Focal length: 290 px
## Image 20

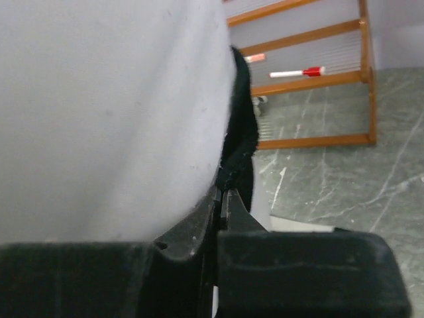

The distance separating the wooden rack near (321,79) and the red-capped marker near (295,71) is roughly 55 mm.
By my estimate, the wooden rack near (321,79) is 487 mm from the camera.
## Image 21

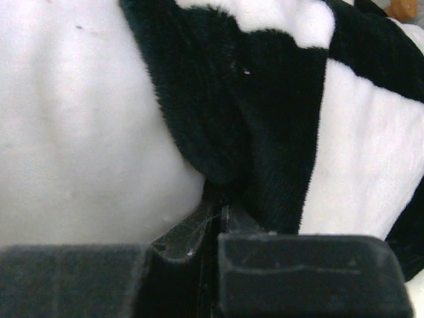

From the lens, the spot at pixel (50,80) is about 107 mm away.
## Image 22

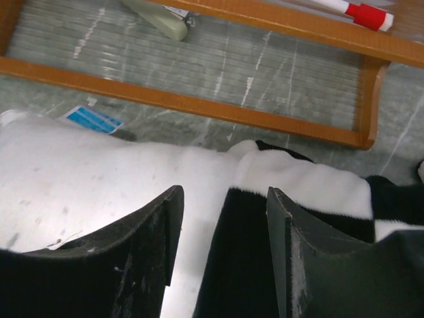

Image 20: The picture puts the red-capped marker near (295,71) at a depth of 521 mm.
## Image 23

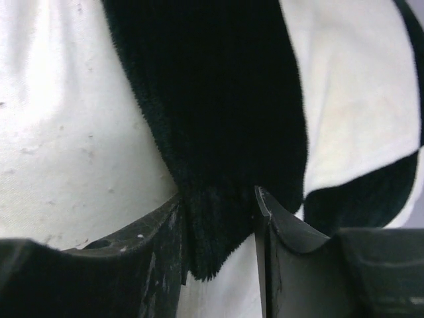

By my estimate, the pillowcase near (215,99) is 134 mm from the camera.
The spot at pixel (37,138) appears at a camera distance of 100 mm.
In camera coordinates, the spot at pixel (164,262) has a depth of 84 mm.
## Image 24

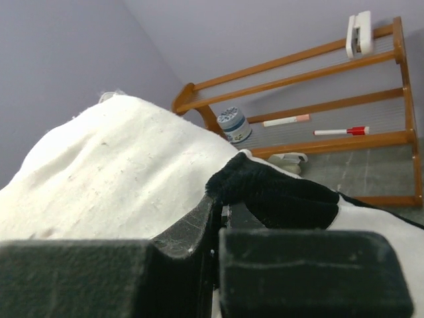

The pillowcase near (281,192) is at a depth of 158 mm.
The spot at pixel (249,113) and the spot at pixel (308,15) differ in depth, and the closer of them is the spot at pixel (308,15).
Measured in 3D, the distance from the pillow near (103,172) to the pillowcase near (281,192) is 144 mm.
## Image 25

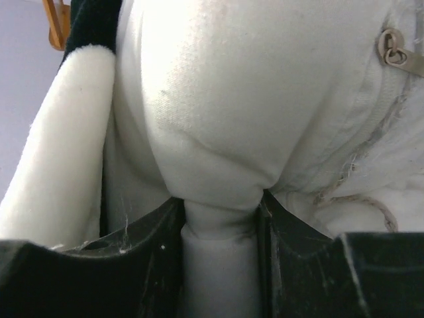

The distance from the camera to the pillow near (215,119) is 96 mm.
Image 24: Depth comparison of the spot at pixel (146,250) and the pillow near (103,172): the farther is the pillow near (103,172).
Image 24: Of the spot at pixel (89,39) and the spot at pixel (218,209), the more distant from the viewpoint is the spot at pixel (89,39).
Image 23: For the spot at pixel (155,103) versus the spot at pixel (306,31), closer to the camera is the spot at pixel (155,103).
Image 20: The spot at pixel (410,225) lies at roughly 448 mm from the camera.
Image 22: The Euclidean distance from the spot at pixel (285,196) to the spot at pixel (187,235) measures 83 mm.
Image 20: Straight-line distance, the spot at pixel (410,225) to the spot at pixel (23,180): 537 mm.
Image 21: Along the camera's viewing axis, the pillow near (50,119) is 110 mm out.
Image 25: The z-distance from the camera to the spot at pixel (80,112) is 111 mm.
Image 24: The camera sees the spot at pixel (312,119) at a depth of 634 mm.
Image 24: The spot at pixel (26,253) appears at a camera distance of 35 mm.
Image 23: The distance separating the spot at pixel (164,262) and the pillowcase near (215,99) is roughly 78 mm.
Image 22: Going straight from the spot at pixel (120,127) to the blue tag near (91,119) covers 34 mm.
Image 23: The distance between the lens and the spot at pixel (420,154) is 245 mm.
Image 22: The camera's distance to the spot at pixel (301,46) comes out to 406 mm.
